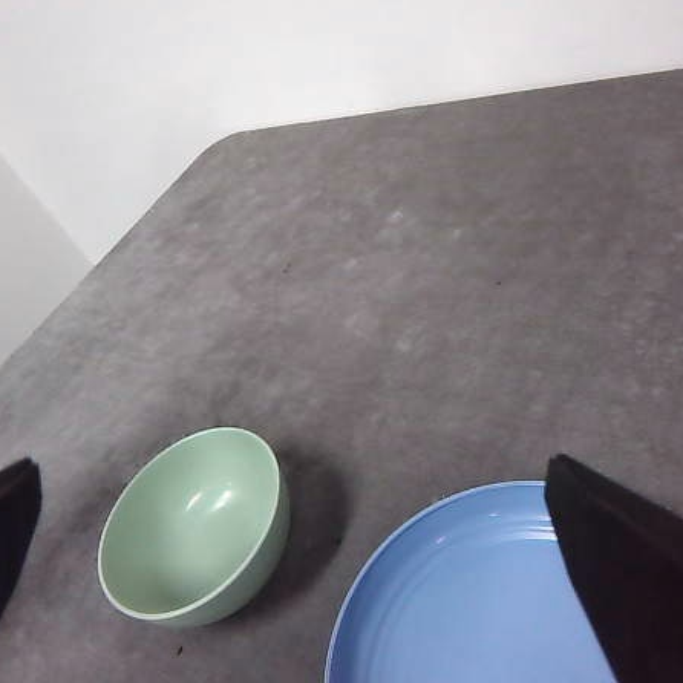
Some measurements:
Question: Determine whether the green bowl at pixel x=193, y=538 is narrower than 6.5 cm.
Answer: No.

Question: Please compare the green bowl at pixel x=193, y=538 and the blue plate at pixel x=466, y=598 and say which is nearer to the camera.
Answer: blue plate

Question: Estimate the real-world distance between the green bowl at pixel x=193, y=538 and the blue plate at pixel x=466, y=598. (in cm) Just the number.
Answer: 21.0

